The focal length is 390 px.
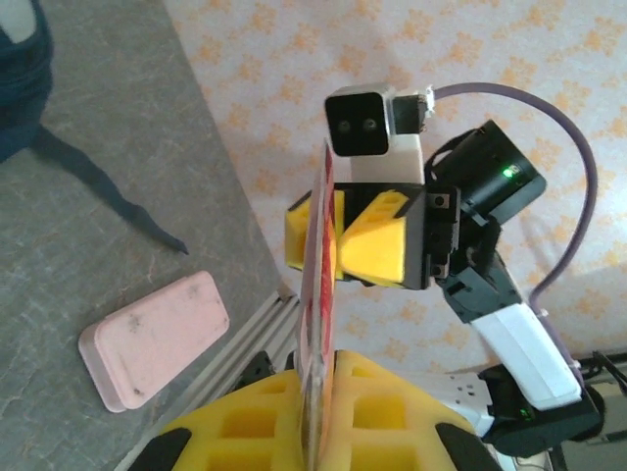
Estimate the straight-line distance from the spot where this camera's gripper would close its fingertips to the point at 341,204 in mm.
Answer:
170

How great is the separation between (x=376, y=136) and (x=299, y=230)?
0.280ft

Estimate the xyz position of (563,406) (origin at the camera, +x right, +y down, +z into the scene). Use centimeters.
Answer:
(27.8, 18.6, 41.6)

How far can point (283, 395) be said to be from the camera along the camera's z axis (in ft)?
0.244

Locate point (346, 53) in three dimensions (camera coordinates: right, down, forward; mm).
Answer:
(68, -331, 695)

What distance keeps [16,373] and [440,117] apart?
682 millimetres

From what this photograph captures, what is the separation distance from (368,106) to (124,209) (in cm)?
34.6

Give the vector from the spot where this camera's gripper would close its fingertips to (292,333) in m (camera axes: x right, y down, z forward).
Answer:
(-0.033, 0.153, 0.658)

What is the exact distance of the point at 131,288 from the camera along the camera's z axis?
1.426ft

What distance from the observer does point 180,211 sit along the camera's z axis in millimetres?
563

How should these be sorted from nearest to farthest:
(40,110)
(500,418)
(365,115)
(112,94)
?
(365,115) < (40,110) < (500,418) < (112,94)

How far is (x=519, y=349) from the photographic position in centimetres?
39.0

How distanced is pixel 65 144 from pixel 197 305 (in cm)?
23.4

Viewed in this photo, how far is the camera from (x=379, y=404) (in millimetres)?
71

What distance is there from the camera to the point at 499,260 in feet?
1.146

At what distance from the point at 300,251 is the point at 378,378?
126 mm

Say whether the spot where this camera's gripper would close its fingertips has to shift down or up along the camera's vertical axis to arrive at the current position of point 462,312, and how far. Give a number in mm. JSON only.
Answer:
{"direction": "down", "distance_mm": 36}

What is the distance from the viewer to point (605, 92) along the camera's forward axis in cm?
60.6

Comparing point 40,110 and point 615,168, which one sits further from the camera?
point 615,168

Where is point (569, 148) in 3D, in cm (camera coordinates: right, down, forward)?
(43.8, -14.7, 64.0)

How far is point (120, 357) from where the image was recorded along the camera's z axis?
1.185 ft

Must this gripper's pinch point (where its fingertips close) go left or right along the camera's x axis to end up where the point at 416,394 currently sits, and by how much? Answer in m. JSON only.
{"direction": "right", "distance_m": 0.019}

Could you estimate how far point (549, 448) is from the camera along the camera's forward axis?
0.434 meters

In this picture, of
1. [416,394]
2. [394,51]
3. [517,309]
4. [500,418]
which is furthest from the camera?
[394,51]

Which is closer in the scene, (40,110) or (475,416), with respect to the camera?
(40,110)

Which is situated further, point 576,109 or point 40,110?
point 576,109

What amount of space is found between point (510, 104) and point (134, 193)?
61.1 centimetres
